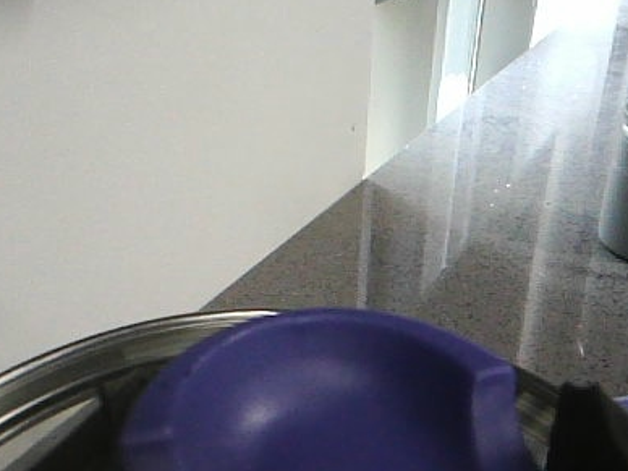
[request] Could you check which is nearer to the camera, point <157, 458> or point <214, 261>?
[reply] Point <157, 458>
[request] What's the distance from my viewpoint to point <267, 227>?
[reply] 63.8 centimetres
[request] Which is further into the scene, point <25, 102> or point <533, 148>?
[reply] Point <533, 148>
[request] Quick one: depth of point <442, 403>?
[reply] 11.2 centimetres
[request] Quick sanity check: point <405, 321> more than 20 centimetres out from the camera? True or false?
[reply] False
